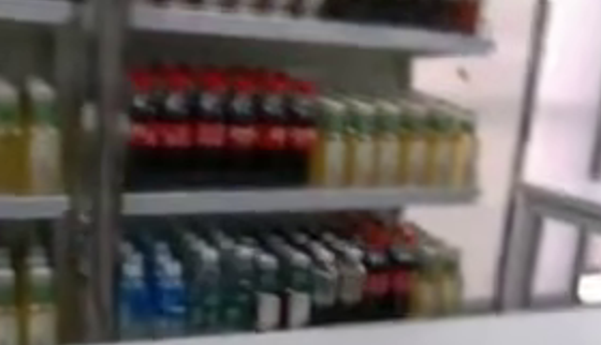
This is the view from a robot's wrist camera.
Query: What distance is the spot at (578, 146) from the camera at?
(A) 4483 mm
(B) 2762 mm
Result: B
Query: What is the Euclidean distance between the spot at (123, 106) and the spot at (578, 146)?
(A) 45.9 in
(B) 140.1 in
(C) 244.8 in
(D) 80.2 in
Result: D
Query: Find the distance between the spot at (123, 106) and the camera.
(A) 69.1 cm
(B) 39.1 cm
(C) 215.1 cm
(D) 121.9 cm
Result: D
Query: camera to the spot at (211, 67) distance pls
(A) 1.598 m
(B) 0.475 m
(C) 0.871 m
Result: A
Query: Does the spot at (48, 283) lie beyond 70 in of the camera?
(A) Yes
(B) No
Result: B
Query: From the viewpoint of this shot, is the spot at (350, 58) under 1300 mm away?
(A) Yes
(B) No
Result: B
